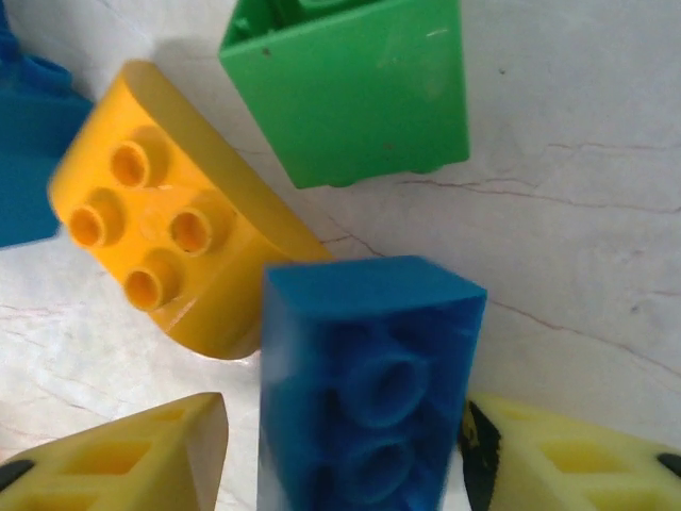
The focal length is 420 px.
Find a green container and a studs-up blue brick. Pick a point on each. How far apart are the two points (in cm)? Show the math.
Green container: pixel (351, 85), depth ≈ 5.8 cm
Studs-up blue brick: pixel (369, 340), depth ≈ 6.0 cm
Gap across the image ≈ 3.6 cm
Depth gap = 6.0 − 5.8 = 0.2 cm
Total distance = √(gap across the image² + depth gap²) = √(3.6² + 0.2²) = 3.6 cm
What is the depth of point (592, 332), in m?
0.081
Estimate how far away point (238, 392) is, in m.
0.107
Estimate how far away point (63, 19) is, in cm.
9.6
